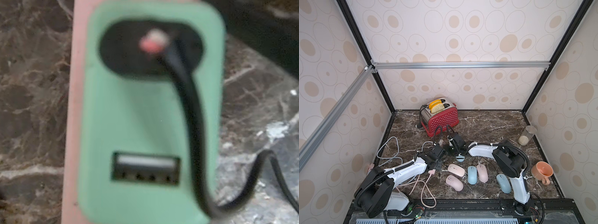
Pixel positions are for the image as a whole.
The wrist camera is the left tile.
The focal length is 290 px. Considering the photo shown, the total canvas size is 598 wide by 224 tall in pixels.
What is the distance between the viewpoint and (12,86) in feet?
0.428

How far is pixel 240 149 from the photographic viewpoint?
0.417 feet

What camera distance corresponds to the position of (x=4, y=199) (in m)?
0.134

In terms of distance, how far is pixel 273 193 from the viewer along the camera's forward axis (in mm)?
128

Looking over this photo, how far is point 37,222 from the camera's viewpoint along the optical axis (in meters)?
0.134

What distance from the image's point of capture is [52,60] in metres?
0.129

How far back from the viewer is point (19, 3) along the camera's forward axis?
128 millimetres

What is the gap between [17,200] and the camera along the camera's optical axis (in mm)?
134

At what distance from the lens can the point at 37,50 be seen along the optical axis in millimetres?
129

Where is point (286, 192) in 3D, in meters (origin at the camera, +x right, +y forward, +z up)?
(0.057, 0.126, -0.031)
